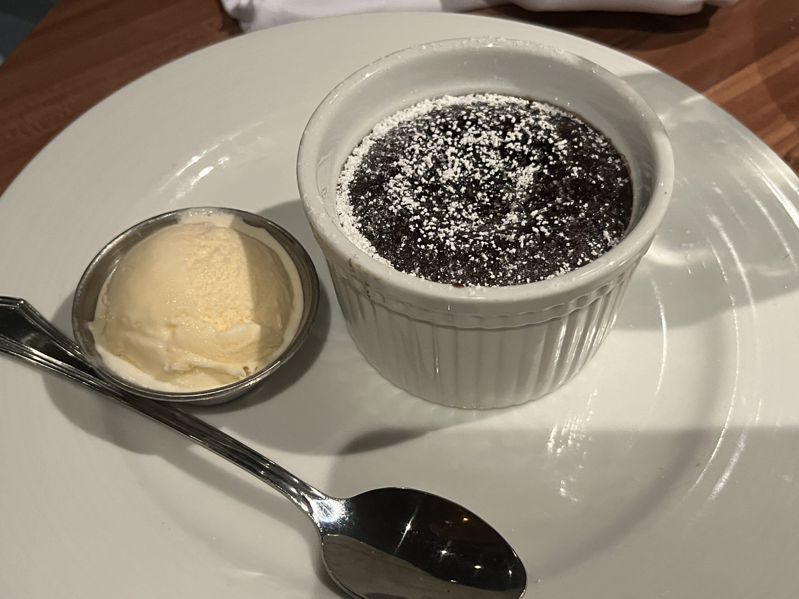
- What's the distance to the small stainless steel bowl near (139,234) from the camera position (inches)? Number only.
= 9.9
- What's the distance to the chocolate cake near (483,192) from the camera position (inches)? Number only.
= 8.8
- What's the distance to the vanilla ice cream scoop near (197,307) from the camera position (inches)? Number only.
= 9.0
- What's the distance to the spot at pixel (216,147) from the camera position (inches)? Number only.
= 11.4
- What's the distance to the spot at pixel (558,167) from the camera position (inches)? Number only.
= 8.9
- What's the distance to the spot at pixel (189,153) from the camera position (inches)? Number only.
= 11.3
